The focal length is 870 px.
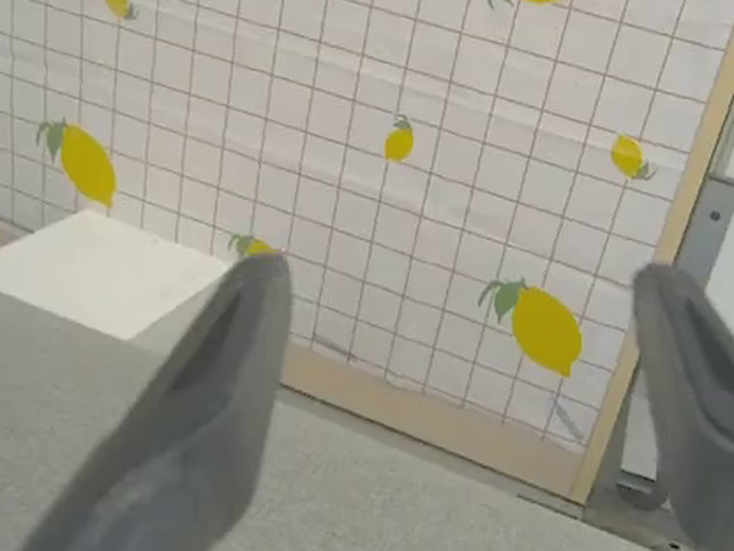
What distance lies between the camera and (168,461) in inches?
2.94

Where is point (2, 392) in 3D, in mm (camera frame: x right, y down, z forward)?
(-178, 57, 445)

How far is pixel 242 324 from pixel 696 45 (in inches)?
30.00

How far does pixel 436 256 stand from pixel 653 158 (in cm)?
25.6

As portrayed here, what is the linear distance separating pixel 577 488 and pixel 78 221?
2.182 feet

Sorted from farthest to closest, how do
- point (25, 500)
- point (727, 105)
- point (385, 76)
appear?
point (385, 76), point (727, 105), point (25, 500)

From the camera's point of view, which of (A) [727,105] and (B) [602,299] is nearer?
(A) [727,105]

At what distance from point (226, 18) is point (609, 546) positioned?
2.291ft

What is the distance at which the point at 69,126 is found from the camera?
3.498ft

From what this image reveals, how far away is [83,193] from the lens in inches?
43.26

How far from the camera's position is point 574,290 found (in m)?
0.893

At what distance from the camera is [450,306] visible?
37.78 inches

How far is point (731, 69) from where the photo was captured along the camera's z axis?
29.57 inches

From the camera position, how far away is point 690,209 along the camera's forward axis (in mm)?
812

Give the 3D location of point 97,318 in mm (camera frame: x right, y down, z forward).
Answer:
(-270, 42, 906)

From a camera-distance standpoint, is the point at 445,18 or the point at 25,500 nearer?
the point at 25,500

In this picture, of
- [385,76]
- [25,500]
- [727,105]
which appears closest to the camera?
[25,500]

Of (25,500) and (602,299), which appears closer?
(25,500)

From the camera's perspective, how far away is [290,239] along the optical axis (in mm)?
1005

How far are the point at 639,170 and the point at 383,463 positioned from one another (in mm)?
481

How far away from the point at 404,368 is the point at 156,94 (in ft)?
1.395

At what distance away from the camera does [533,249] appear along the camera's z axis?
89.3 cm

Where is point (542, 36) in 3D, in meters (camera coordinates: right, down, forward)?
(0.169, -0.228, 0.803)
